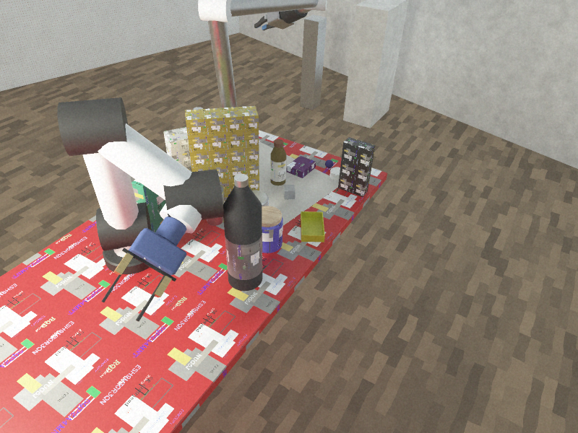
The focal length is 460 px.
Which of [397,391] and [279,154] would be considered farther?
[397,391]

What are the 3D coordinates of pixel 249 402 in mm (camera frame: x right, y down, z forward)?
(-149, 705, 1739)

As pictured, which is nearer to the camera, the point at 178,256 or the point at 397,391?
the point at 178,256

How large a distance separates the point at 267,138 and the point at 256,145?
0.460 metres

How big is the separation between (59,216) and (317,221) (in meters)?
1.820

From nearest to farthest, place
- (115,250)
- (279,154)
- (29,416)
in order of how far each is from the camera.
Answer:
(29,416) < (115,250) < (279,154)

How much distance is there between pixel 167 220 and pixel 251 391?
1.063 meters

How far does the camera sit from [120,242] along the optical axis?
112.4 centimetres

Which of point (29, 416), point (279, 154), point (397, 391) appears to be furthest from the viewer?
point (397, 391)

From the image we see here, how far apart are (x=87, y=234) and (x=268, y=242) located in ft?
1.692

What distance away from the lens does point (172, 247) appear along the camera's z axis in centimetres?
93.4

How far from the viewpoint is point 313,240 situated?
129.1 cm

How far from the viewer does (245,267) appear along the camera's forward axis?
3.581 feet

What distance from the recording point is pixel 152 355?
3.256ft

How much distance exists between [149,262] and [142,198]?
13.19 inches

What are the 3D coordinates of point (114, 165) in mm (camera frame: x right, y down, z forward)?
(-369, -108, 971)

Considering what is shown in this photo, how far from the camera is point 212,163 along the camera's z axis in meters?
1.303

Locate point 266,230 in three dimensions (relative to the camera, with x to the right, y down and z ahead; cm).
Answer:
(-5.7, 3.7, 119.3)

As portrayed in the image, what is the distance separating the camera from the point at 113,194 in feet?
3.352

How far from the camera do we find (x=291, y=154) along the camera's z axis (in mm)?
1657

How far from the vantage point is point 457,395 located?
5.865ft

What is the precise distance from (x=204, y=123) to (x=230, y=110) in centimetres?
8.6
